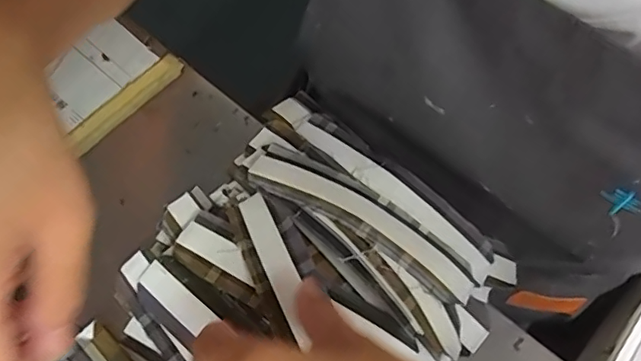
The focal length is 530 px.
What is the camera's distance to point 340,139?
0.321 m

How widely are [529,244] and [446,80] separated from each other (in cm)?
14.8

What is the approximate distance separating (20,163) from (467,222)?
0.228m

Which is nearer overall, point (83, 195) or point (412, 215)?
point (83, 195)

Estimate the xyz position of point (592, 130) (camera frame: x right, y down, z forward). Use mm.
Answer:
(111, -20, 216)

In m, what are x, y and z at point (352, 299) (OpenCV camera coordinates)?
(0.017, 0.062, 0.276)

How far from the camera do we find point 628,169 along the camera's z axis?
0.215m

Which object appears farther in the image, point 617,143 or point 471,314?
point 471,314

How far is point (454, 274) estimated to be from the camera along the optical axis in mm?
287

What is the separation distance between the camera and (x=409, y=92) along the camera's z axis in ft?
0.913

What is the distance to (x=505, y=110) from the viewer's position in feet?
0.819

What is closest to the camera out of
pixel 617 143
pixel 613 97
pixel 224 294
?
pixel 613 97

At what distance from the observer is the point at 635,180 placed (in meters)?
0.216

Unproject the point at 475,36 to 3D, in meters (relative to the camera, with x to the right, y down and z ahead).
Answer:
(0.069, -0.064, 0.237)

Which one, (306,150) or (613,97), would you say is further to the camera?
(306,150)

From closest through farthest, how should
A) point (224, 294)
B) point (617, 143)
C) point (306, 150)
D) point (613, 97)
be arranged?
point (613, 97)
point (617, 143)
point (224, 294)
point (306, 150)

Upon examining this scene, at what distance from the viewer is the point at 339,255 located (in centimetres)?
27.3

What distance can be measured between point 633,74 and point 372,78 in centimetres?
14.1

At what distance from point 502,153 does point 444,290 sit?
0.077 metres

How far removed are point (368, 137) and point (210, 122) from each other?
0.103m

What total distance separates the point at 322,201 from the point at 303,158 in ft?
0.114

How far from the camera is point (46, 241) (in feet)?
0.647

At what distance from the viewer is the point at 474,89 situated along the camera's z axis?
9.98 inches
